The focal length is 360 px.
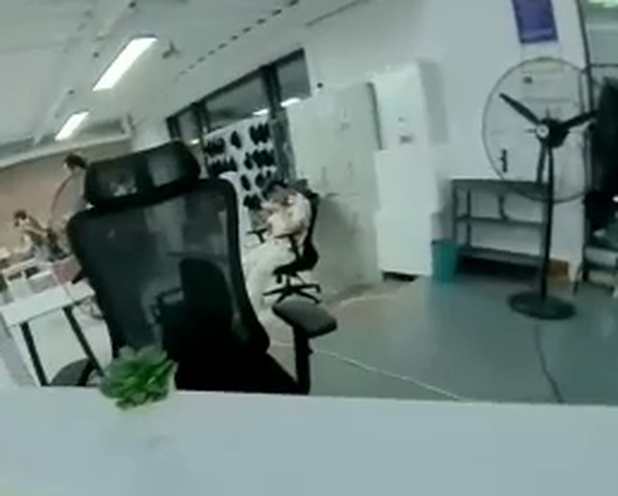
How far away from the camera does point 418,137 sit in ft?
9.459

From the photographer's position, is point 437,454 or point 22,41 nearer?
point 437,454

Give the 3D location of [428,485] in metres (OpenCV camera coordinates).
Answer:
(0.091, 0.156, 0.213)

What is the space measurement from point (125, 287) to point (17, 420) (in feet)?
2.225

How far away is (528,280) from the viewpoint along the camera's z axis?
2.629 metres

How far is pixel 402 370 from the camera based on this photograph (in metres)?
1.715

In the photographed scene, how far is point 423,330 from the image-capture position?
2100 millimetres

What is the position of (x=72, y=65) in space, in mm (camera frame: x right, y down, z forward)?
(-2211, -1982, 3117)

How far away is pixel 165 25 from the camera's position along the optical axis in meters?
3.248

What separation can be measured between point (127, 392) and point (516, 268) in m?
3.141

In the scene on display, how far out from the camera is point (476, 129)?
2.826 meters

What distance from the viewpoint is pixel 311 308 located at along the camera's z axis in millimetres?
812

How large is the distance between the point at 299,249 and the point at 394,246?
0.811 m

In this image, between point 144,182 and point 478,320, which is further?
point 478,320

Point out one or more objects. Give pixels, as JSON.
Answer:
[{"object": "standing fan", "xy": [547, 132]}]

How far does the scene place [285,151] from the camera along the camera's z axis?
4557mm

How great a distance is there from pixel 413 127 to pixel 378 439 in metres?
2.949

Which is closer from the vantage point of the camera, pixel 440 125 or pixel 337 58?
pixel 440 125
